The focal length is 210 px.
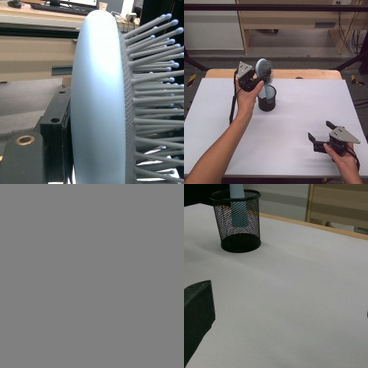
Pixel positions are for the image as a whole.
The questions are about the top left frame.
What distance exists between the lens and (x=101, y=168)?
0.224 ft

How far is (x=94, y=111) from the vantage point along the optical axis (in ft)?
0.223

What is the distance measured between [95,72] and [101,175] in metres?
0.033

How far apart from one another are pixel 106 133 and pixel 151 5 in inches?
52.25

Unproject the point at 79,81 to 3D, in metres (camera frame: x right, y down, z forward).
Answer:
(-0.004, -0.004, 0.073)

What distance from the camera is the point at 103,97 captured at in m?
0.068

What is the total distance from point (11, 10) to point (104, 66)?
123.7cm

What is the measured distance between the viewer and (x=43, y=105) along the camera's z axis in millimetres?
1729

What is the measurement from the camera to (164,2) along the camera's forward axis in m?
1.235

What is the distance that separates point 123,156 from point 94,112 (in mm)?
17

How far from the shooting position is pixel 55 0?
1526mm

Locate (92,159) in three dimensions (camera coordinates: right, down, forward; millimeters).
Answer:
(0, 22, 69)

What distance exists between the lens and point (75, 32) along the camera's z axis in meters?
1.026

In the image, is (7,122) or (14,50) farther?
(7,122)

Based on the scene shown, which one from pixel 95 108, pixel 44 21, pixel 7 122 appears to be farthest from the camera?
pixel 7 122

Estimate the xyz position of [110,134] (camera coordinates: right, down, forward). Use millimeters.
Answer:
(6, 13, 67)

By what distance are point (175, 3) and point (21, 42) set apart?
36.28 inches

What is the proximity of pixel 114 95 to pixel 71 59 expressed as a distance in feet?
4.627

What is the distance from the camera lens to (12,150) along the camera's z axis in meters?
0.068

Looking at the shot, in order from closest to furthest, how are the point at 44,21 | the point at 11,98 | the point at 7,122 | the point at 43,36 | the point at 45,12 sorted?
the point at 43,36
the point at 44,21
the point at 45,12
the point at 7,122
the point at 11,98

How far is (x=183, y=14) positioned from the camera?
1.282 m

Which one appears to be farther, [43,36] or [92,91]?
[43,36]
